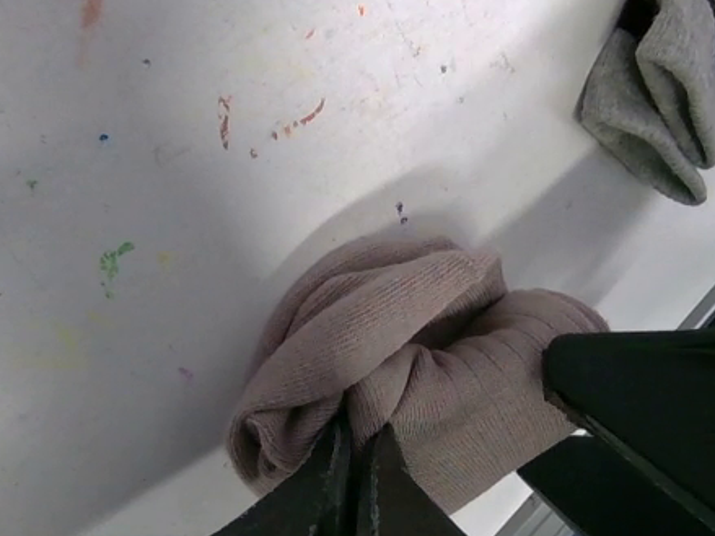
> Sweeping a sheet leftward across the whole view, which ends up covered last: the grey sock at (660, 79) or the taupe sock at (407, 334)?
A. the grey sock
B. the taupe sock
B
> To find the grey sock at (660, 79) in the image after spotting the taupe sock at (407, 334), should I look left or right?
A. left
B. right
B
